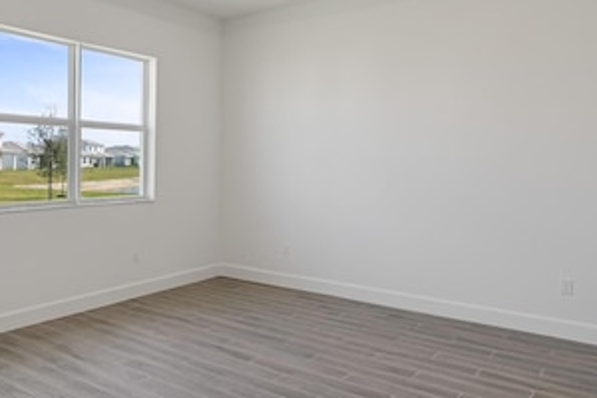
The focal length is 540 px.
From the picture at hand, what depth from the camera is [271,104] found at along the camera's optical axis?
585 cm

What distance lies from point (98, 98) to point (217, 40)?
1.82 m

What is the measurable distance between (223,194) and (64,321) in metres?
2.50

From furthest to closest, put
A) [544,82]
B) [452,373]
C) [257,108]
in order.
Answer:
1. [257,108]
2. [544,82]
3. [452,373]

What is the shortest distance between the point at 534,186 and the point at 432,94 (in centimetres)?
108

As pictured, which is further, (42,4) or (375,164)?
(375,164)

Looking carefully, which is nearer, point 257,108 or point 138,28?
point 138,28

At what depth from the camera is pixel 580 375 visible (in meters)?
3.98

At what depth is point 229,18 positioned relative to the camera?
601 cm

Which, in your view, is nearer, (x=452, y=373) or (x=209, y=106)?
(x=452, y=373)

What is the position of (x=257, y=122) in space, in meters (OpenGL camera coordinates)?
(-0.48, 0.85, -5.96)

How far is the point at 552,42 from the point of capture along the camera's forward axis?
4.61m

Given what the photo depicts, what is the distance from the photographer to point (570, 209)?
4.65 metres

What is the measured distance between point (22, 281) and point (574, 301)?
4177 mm

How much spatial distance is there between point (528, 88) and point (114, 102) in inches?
138

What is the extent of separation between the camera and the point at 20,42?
156 inches

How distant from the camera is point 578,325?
4652 millimetres

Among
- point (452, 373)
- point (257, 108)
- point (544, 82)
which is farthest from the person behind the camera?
point (257, 108)

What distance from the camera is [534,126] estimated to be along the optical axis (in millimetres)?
4719

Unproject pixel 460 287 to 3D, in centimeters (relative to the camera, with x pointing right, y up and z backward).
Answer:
(128, -71, -505)

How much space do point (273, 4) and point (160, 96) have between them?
1544 millimetres

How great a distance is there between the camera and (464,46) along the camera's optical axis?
4904 mm

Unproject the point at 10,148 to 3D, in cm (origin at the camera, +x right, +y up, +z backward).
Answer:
(-230, 40, -396)
